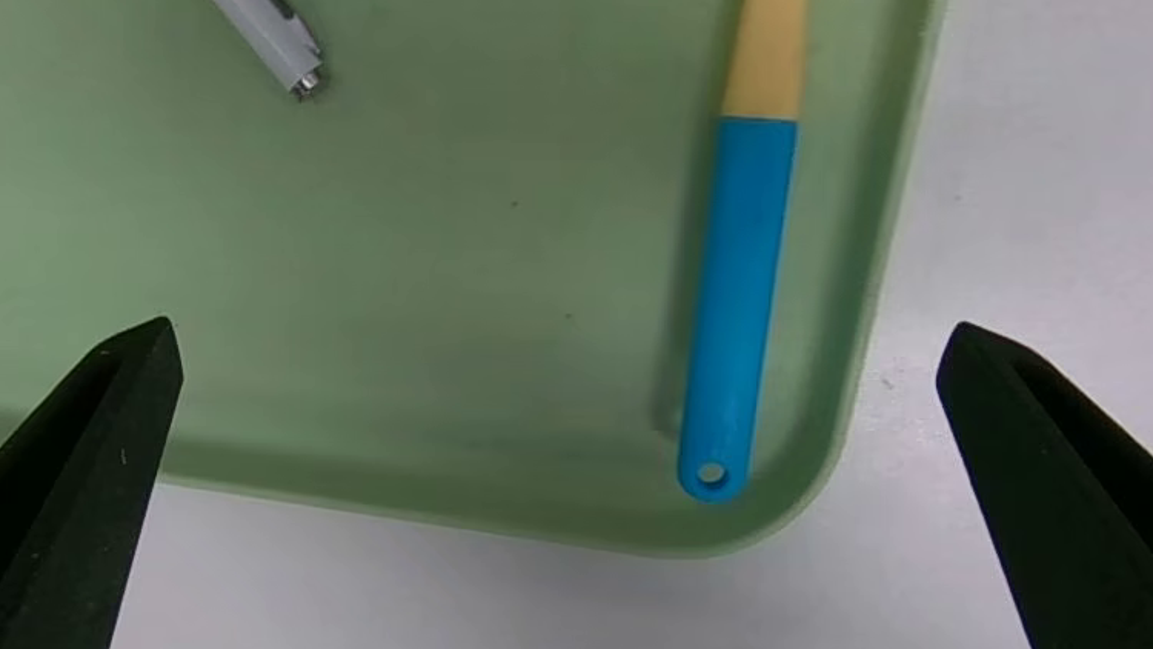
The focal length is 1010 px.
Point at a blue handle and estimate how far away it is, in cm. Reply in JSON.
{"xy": [758, 142], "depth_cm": 18.8}
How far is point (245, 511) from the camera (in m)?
0.25
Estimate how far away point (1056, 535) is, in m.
0.10
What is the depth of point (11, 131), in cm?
22.5
